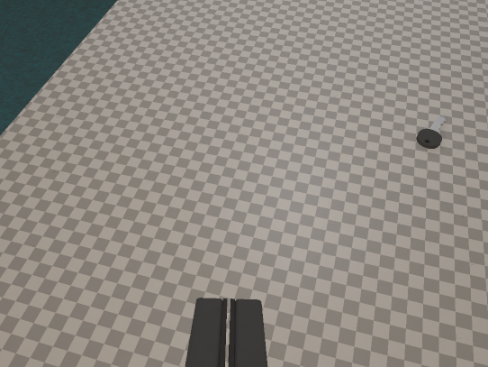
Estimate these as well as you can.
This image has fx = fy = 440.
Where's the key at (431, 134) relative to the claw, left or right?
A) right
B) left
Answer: A
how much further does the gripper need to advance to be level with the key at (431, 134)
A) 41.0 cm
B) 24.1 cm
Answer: B
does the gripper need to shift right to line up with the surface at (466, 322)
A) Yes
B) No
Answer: A
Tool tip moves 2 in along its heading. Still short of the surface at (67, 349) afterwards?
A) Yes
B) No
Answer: A
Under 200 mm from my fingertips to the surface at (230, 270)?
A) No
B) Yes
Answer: B
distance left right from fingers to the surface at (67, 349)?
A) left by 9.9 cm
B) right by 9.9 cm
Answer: A
